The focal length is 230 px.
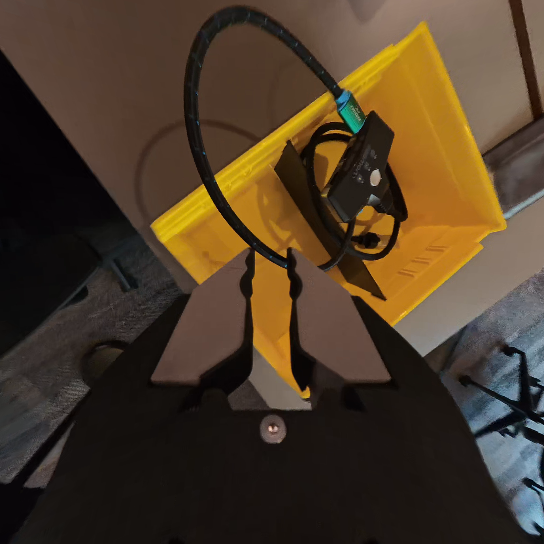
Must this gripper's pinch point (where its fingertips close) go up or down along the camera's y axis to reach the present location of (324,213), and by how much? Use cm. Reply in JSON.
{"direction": "up", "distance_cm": 4.4}

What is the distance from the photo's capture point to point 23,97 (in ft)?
1.132

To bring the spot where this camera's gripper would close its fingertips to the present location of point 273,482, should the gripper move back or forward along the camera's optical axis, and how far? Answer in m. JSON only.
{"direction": "back", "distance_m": 0.111}

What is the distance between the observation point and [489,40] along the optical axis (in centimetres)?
31.7

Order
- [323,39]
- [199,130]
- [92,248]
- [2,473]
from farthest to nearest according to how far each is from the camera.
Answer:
[2,473], [92,248], [323,39], [199,130]

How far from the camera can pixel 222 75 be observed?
0.255 metres

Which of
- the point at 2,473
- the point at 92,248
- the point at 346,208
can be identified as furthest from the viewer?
the point at 2,473

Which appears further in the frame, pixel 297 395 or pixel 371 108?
pixel 297 395

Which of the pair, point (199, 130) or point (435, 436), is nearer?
point (435, 436)

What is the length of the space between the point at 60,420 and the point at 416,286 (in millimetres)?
1448

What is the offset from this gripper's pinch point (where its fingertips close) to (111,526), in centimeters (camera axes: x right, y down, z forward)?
(-2.6, 5.6, -11.5)

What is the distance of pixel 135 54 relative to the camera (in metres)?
0.235

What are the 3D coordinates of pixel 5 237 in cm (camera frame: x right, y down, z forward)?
(-42.5, -5.4, 36.4)

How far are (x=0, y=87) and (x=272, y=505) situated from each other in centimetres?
57.4

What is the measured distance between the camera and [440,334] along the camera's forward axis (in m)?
0.387

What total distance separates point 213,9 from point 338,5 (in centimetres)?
14.7

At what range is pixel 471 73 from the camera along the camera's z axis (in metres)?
0.319

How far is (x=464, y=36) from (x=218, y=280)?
47.6 cm

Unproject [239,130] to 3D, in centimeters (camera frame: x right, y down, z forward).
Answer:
(-3.8, -16.6, 26.8)

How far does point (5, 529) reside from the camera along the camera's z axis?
248 mm

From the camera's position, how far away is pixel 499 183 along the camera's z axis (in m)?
0.353

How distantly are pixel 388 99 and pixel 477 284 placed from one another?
1.099 ft

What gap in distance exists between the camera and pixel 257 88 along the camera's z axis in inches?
10.41

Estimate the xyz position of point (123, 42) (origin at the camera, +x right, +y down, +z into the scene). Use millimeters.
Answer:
(-150, -232, 231)

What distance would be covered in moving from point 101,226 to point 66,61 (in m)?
0.255

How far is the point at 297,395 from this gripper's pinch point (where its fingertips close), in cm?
28.2

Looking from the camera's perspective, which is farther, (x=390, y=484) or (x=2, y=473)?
(x=2, y=473)
